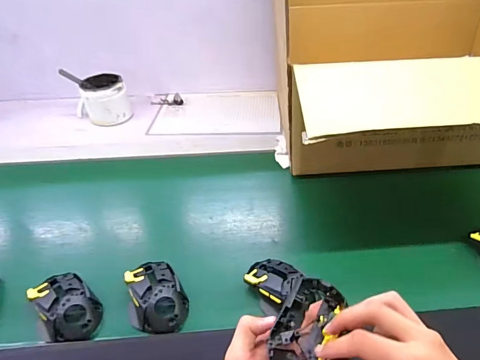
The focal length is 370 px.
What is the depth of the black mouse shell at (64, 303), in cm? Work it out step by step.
Edges: (52, 276), (84, 340)
Actual size ≈ 9.6 cm
Apparent size = sqrt((84 - 52)^2 + (340 - 276)^2) = 72 px
Depth = focal length * actual size / apparent size = 370 * 9.6 / 72 = 49.3 cm
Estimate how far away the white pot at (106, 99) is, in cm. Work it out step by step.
Edges: (81, 101), (130, 101)
Actual size ≈ 11.5 cm
Apparent size = 130 - 81 = 49 px
Depth = focal length * actual size / apparent size = 370 * 11.5 / 49 = 86.8 cm
